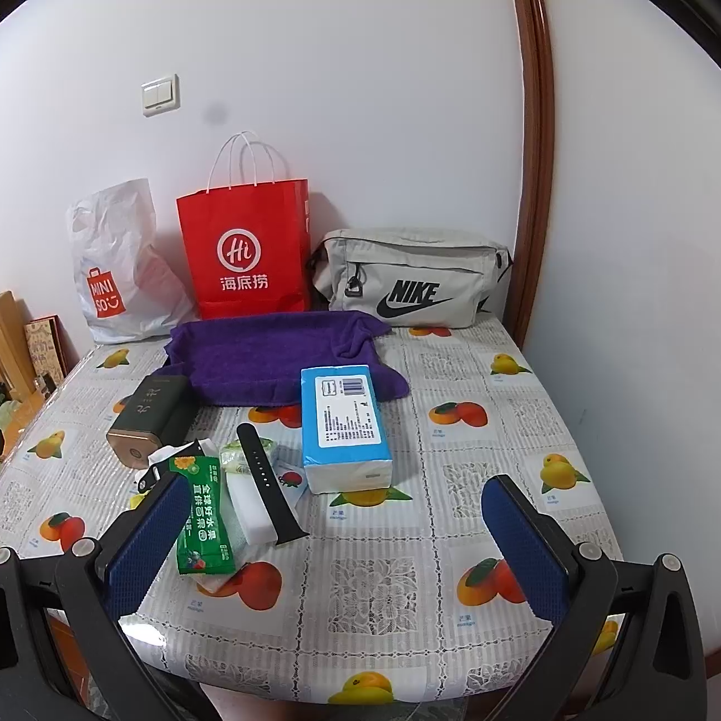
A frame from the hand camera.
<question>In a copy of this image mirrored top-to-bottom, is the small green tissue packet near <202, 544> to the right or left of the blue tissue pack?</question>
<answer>left</answer>
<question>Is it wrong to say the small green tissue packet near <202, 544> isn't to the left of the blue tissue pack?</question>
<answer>yes</answer>
